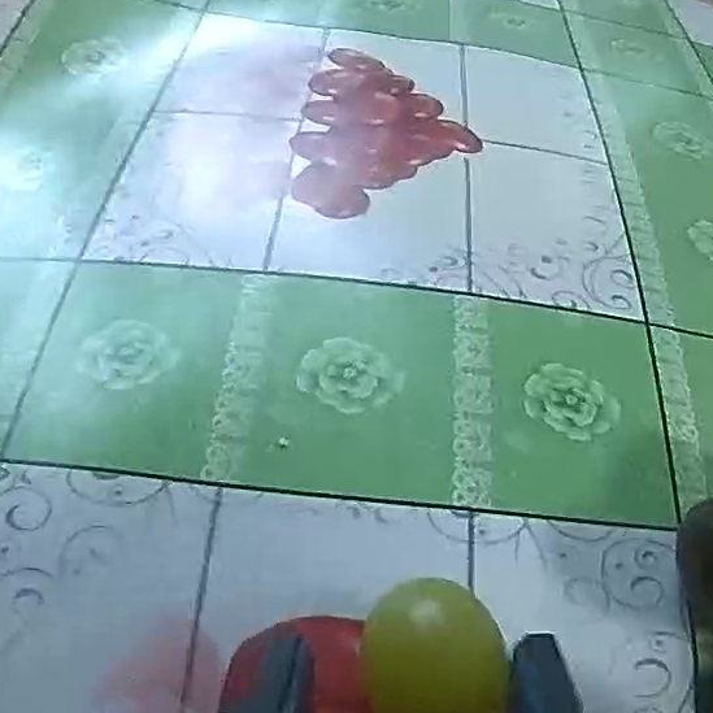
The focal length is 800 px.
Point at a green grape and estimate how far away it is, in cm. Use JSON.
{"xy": [434, 662], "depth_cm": 11.3}
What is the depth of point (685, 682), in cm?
14.6
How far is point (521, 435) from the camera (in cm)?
17.1
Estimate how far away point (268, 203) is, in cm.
20.0
